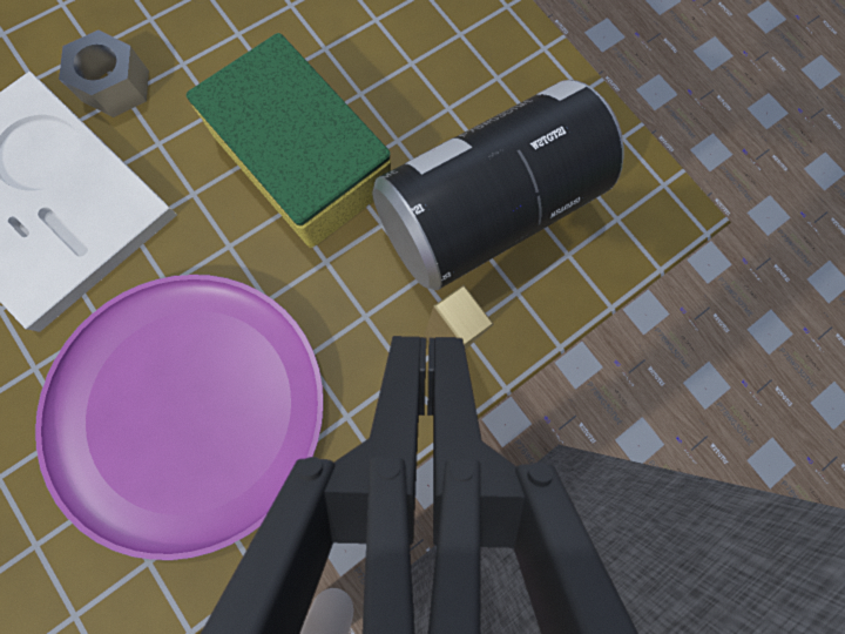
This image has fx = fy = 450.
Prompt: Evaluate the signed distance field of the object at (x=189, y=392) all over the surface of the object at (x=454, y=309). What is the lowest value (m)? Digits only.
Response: 0.06

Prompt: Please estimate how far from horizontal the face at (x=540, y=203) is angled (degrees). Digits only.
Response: 52

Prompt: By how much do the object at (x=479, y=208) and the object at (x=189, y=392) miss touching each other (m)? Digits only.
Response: 0.07

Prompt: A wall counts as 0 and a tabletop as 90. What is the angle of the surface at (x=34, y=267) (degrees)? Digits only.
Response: 90

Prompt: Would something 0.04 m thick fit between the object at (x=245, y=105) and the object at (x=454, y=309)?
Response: Yes.

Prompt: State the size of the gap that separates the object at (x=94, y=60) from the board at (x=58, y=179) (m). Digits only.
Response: 0.01

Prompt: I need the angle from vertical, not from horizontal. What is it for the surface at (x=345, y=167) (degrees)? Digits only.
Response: 90

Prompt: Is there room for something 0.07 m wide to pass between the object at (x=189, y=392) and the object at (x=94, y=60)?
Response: Yes.

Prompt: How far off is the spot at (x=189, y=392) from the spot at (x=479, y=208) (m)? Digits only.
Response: 0.18

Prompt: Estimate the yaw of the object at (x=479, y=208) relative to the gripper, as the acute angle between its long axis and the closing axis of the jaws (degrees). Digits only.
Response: 33

